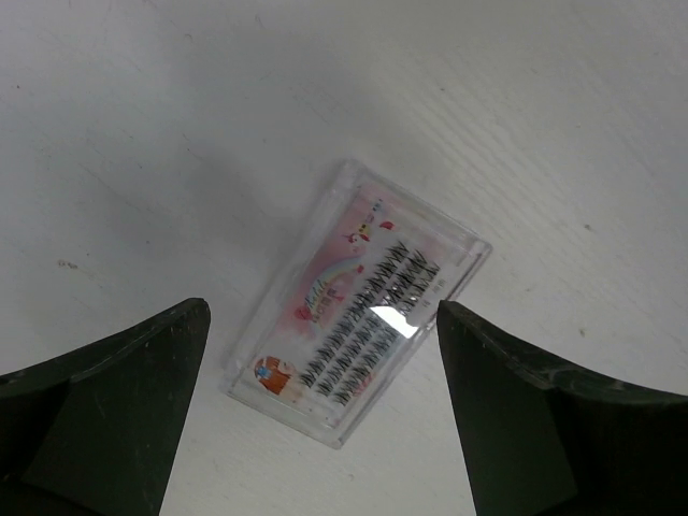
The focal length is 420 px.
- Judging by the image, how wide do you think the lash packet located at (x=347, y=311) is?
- about 67 millimeters
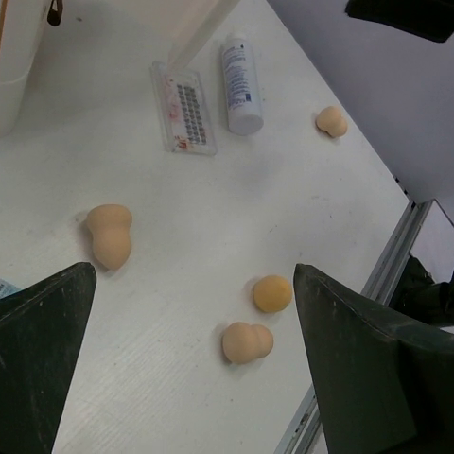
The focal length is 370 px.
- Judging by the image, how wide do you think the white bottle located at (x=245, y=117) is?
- about 40 millimeters
